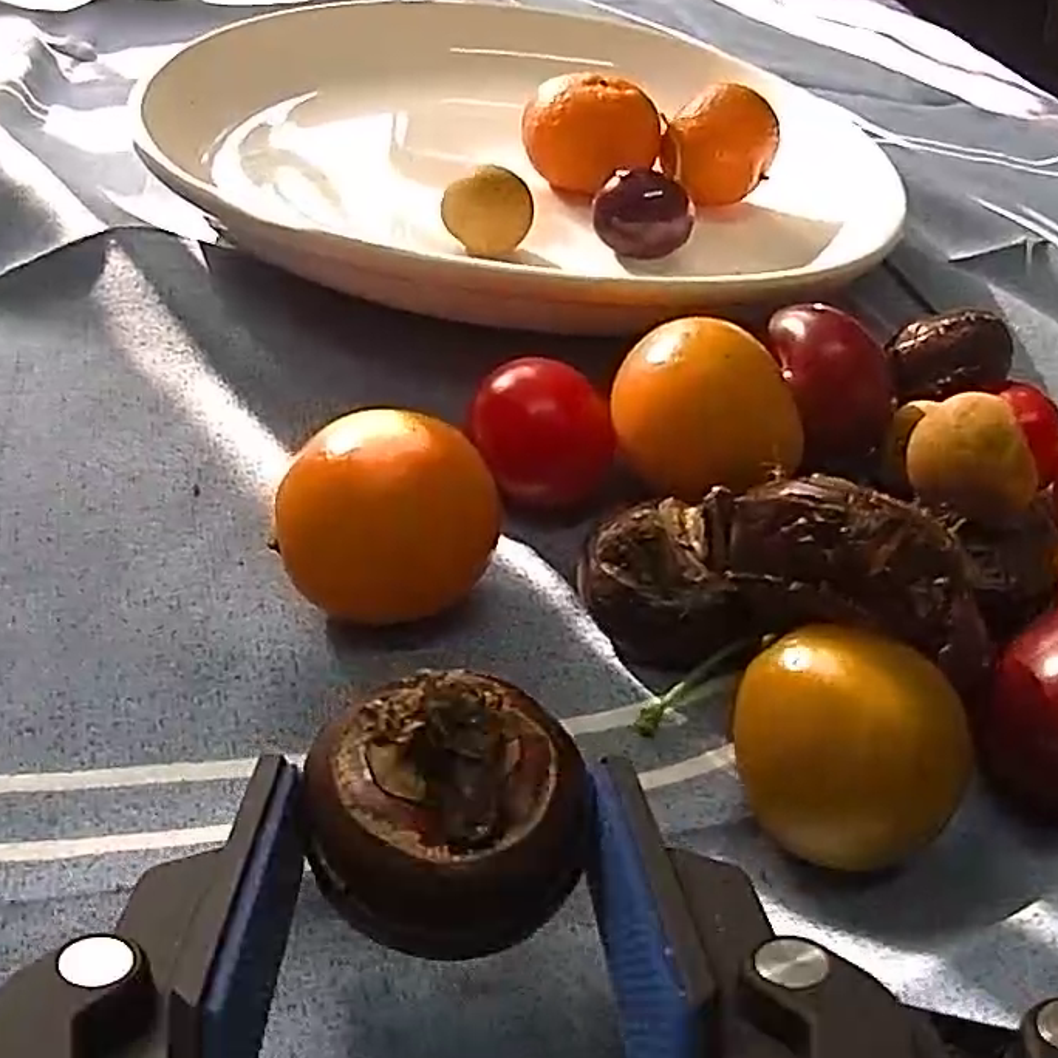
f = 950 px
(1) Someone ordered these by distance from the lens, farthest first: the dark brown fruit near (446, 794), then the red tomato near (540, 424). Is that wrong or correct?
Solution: wrong
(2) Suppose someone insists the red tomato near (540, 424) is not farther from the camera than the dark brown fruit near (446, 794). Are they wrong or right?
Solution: wrong
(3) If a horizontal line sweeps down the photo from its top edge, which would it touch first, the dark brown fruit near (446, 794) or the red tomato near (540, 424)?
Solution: the red tomato
